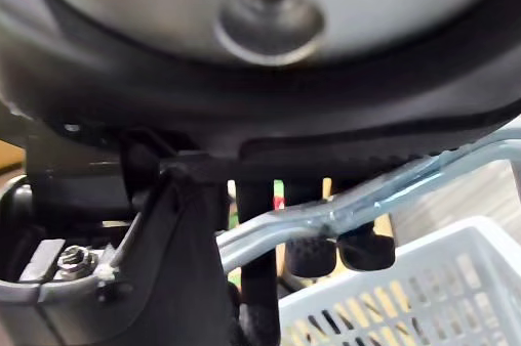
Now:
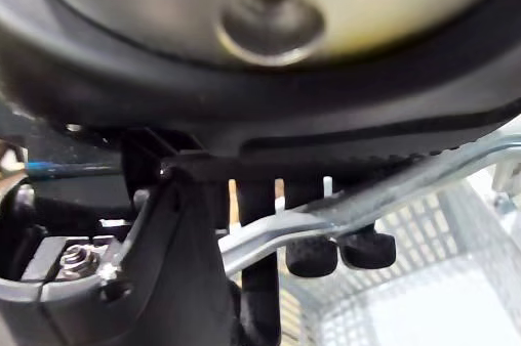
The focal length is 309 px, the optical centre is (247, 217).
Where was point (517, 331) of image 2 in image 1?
out of view
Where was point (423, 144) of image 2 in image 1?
on the gripper
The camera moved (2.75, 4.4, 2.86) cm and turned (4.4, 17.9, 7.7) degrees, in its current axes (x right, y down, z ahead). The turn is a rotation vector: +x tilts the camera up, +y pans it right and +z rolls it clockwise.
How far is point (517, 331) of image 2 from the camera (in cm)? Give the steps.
In image 1: out of view, so can't triangulate
Estimated depth ≈ 26.9 cm
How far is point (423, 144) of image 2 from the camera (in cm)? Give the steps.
In image 1: it moves with the camera, so can't triangulate
Estimated depth ≈ 6.0 cm
